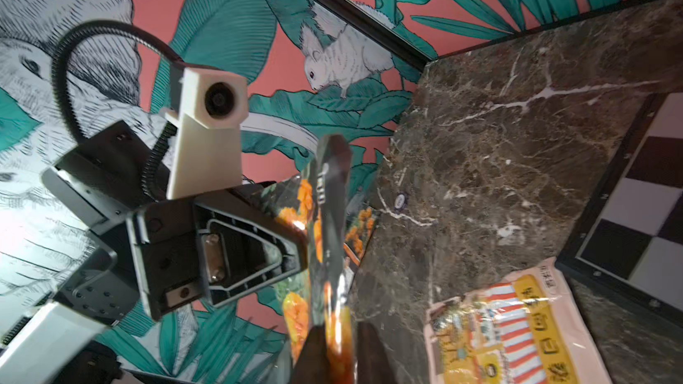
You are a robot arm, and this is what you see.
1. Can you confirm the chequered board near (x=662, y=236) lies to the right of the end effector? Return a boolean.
True
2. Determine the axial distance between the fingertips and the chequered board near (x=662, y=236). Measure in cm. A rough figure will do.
8 cm.
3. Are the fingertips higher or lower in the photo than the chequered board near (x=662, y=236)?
Lower.
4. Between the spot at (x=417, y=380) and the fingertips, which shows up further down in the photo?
The spot at (x=417, y=380).
